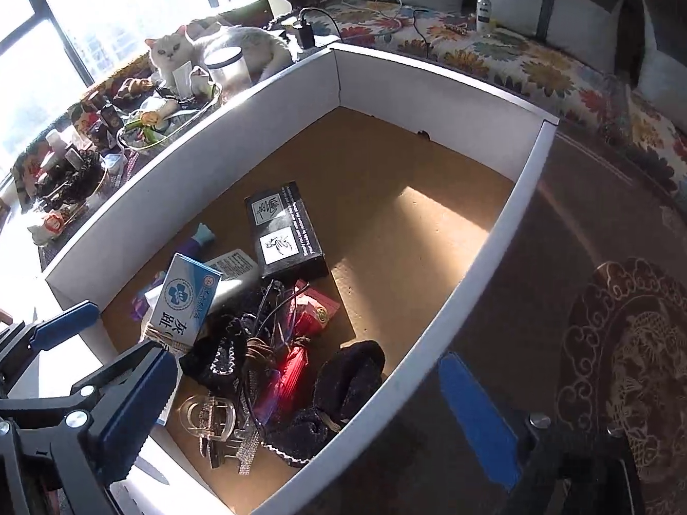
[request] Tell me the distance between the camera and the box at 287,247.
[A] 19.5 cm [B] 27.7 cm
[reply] B
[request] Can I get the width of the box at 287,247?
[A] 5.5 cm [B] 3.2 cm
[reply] A
